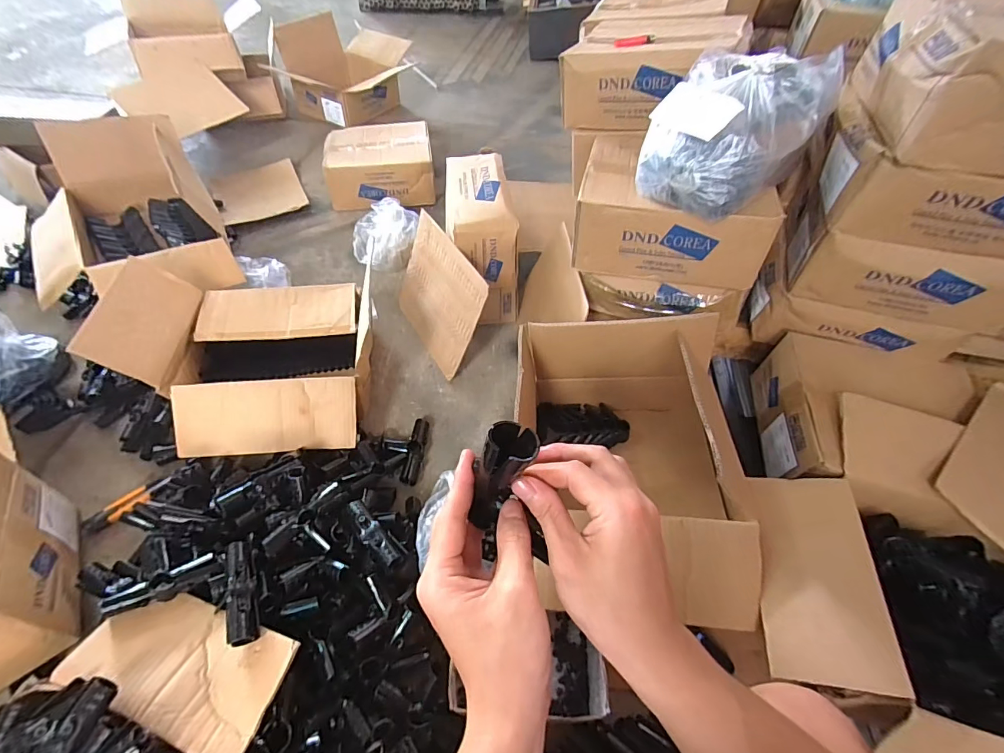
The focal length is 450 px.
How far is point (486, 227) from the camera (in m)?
1.007
